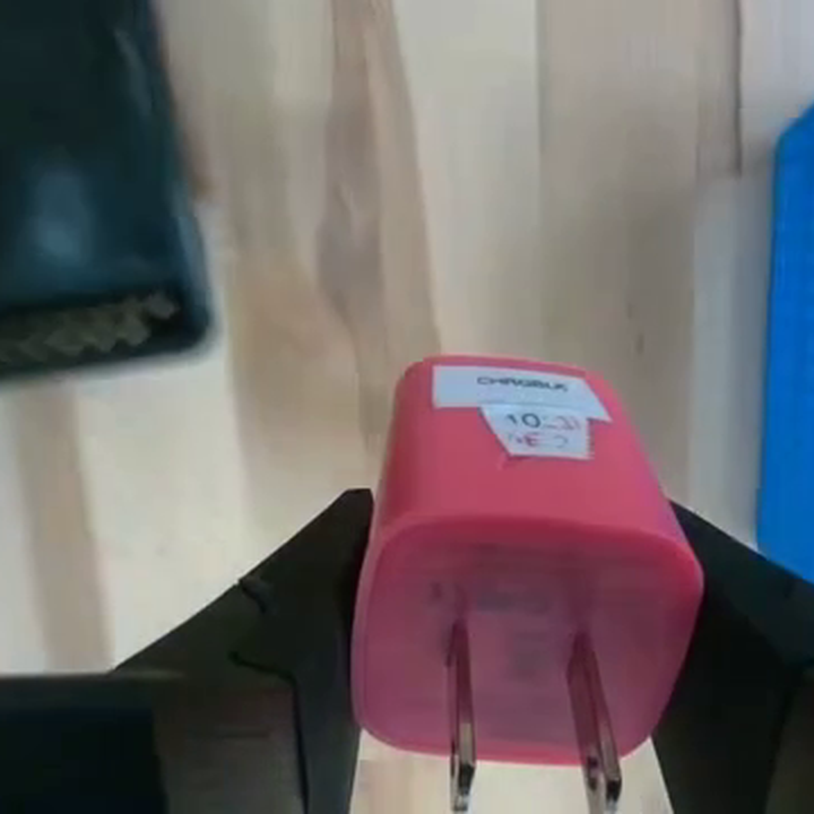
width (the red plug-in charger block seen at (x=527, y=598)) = 3.4 cm
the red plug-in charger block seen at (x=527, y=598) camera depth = 7.2 cm
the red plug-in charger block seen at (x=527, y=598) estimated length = 4.9 cm
